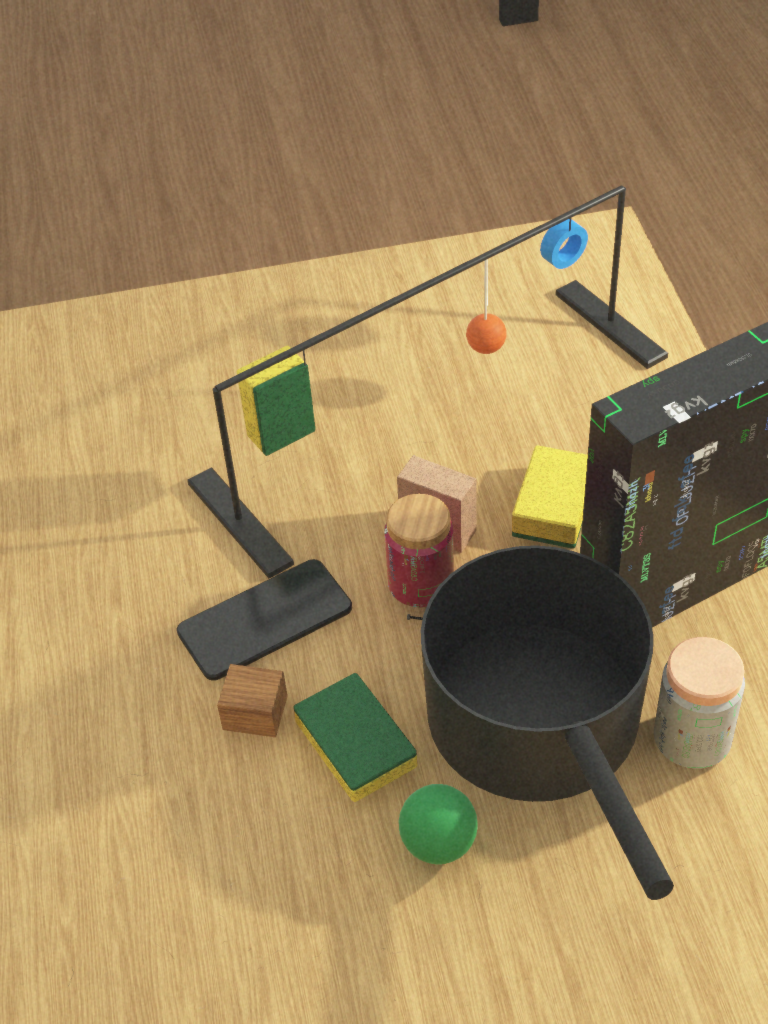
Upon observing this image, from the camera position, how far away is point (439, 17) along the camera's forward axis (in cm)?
394.3

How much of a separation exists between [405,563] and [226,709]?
0.708ft

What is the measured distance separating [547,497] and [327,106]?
7.855ft

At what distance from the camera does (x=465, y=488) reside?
1480mm

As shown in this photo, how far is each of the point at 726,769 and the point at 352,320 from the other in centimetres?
54.5

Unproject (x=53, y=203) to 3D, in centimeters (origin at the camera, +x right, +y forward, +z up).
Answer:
(-75.5, 348.6, 70.5)

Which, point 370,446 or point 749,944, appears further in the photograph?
point 370,446

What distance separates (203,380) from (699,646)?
2.230 feet

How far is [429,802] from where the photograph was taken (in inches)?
49.79

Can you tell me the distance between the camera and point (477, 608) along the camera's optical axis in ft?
4.663

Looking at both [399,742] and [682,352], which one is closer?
[399,742]

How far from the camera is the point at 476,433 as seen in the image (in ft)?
5.380

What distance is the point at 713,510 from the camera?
1.371 m

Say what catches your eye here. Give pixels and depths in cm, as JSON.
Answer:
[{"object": "block", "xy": [252, 700], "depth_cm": 137.0}, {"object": "sponge", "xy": [355, 737], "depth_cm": 135.9}]

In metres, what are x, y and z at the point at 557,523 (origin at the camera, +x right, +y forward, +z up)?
(0.171, 1.505, -0.011)

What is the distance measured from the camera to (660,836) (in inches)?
51.50

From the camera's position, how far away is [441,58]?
12.515 feet

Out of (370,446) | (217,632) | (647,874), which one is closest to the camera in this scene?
(647,874)
